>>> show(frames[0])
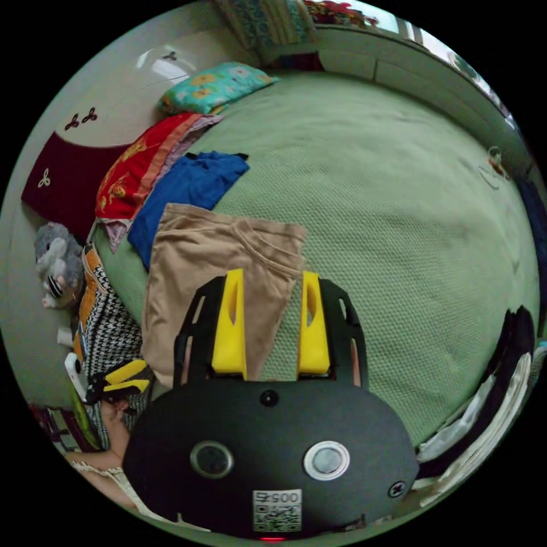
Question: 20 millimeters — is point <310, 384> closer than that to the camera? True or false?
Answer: false

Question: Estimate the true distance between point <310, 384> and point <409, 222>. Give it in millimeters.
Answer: 308

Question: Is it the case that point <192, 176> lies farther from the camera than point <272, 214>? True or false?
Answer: true

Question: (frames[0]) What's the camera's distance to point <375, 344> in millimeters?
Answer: 187

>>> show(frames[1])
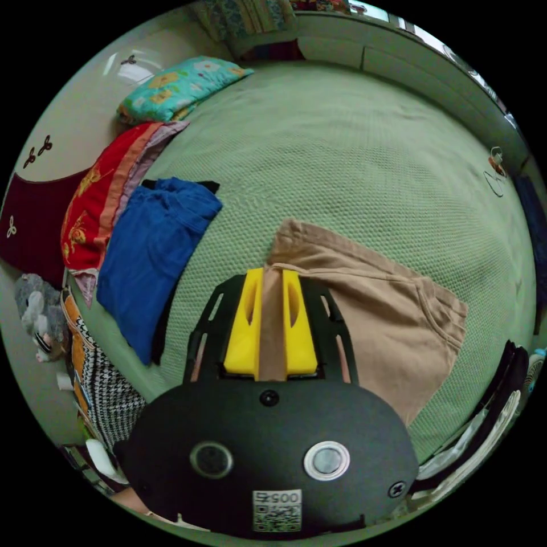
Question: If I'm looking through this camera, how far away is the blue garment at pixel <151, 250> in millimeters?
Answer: 218

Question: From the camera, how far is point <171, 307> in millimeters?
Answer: 223

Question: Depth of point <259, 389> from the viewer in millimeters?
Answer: 47

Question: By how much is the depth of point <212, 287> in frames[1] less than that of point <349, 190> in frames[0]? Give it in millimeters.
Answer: 35

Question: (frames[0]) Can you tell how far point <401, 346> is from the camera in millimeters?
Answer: 181

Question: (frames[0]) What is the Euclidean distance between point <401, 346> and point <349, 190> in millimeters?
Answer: 275

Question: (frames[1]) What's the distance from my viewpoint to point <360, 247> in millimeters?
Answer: 180

